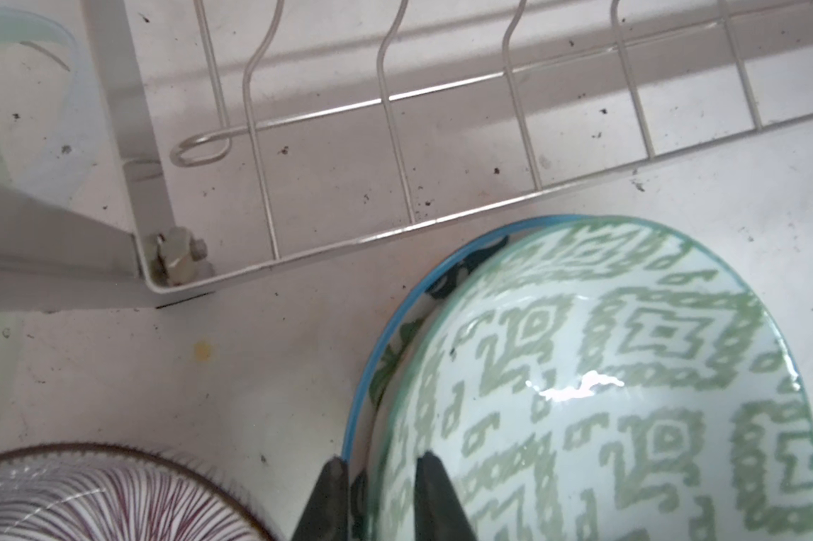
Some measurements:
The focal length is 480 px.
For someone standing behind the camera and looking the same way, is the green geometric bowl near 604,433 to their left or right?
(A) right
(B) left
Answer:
(A)
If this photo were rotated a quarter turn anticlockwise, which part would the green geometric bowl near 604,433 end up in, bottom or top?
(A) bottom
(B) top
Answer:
(B)
